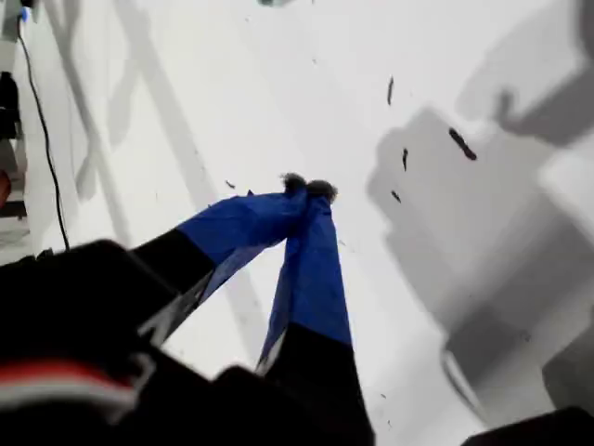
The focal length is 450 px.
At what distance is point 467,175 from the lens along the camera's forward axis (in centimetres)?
18.9

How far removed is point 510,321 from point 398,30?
0.132m

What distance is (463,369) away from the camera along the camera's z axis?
20.3 centimetres

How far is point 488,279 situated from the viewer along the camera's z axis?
19.0cm

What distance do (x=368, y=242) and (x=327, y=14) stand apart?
0.376 ft

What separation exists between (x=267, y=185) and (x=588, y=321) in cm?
17.4

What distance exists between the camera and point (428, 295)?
209 mm

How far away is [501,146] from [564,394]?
98 mm

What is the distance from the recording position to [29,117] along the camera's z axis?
633 millimetres

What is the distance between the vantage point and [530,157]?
0.172 meters

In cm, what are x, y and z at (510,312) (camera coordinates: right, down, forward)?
(8.8, 3.6, 18.6)

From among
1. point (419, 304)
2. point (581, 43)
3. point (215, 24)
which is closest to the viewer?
point (581, 43)

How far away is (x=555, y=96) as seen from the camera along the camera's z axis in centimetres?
16.3

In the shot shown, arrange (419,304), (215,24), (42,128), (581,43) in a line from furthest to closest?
(42,128), (215,24), (419,304), (581,43)

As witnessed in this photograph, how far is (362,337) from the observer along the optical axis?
0.786 feet

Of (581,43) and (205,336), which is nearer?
(581,43)

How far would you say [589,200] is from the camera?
6.34 inches

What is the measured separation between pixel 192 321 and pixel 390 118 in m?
0.233

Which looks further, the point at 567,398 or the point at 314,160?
the point at 314,160

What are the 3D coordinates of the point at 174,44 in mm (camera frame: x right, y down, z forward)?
(-85, -127, 326)

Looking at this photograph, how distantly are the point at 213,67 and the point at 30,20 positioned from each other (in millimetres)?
408

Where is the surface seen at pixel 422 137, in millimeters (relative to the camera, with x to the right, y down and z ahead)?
(56, -38, 201)

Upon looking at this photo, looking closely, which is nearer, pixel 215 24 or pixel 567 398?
pixel 567 398
